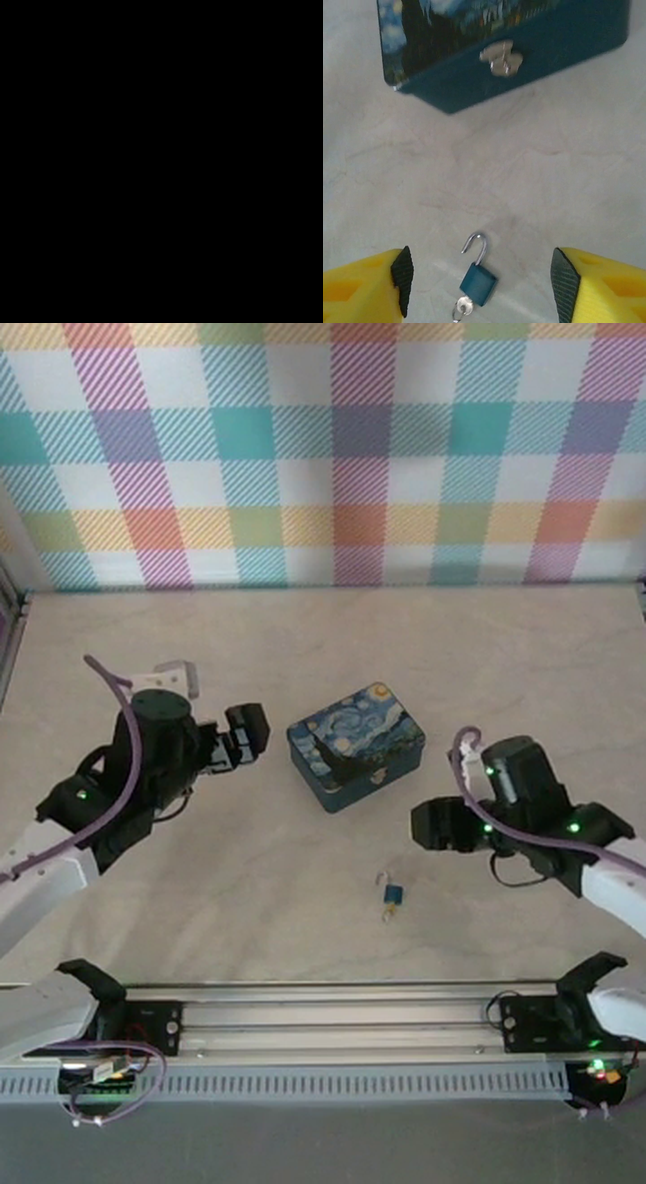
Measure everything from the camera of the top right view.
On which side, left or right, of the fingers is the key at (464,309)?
left
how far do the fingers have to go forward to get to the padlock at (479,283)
about 7.6 cm
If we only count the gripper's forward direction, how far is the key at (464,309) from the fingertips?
about 7.6 cm
